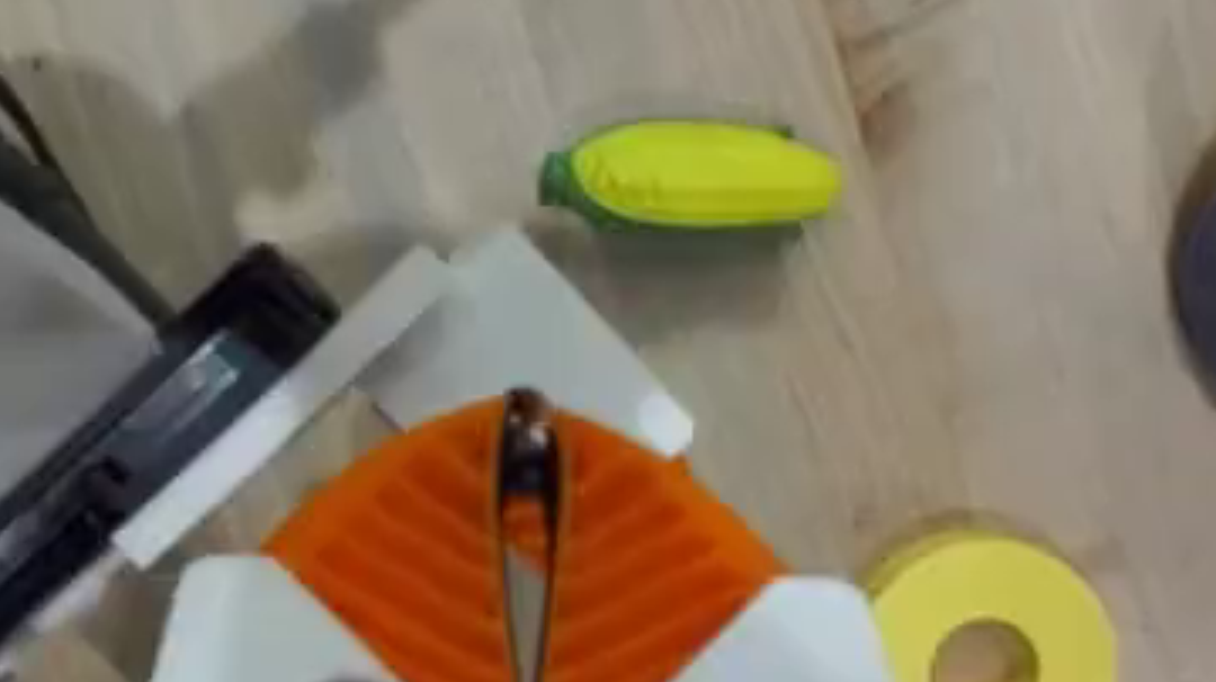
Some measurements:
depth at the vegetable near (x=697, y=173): 36.1 cm.
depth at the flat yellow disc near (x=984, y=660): 41.2 cm.
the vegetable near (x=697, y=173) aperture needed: 3.3 cm.
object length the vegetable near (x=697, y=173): 9.1 cm.
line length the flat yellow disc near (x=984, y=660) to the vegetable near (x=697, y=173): 19.2 cm.
